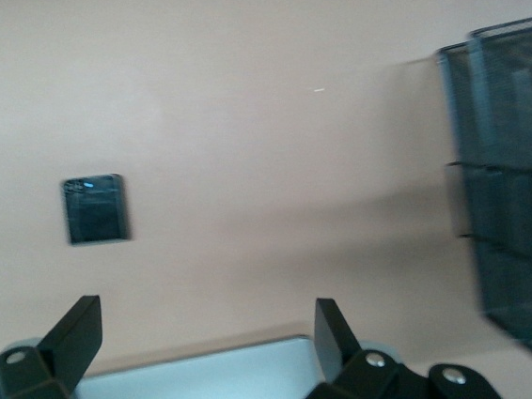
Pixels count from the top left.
Prompt: Ignore everything else; how wide is the small squarish black phone? Round it. Tell me briefly.
Response: About 8 cm.

Prompt: Along the viewing direction, how far away is the closed silver laptop? Round it. Tell me briefly.
Response: About 45 cm from the camera.

